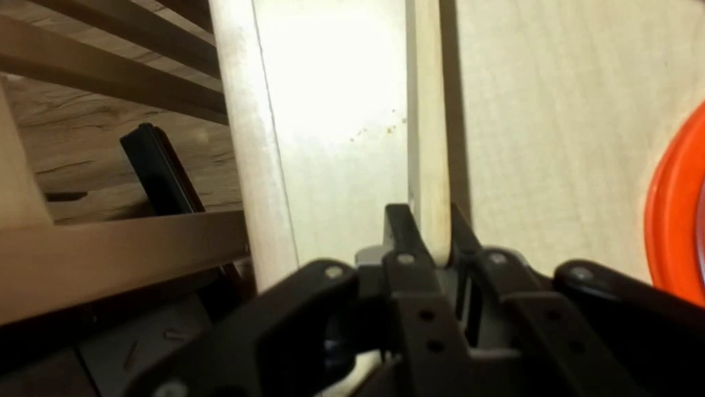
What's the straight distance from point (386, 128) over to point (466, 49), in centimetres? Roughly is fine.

5cm.

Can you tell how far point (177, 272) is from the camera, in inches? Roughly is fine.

10in.

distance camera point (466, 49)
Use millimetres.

240mm.

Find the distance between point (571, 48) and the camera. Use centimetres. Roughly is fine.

24cm.

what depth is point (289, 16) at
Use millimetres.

248mm.

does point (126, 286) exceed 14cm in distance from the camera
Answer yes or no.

Yes.

